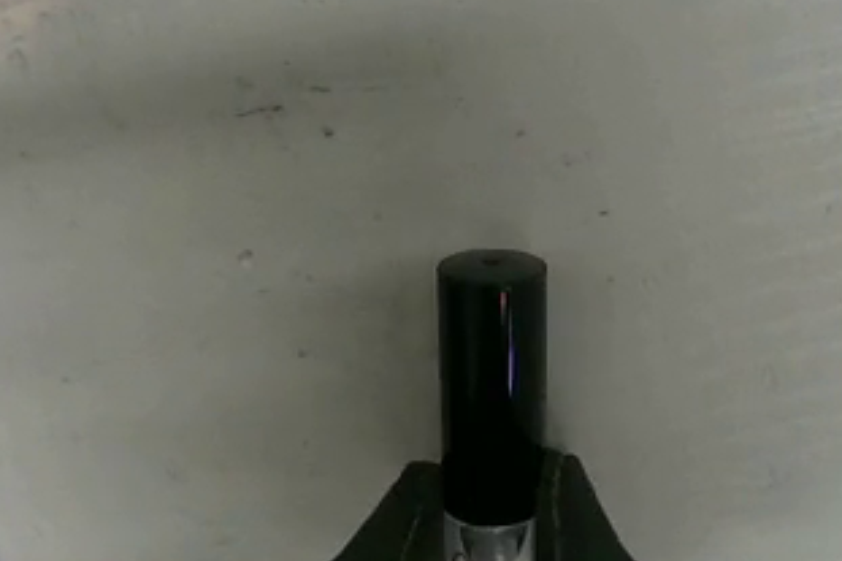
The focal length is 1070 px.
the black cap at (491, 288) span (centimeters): 3.5
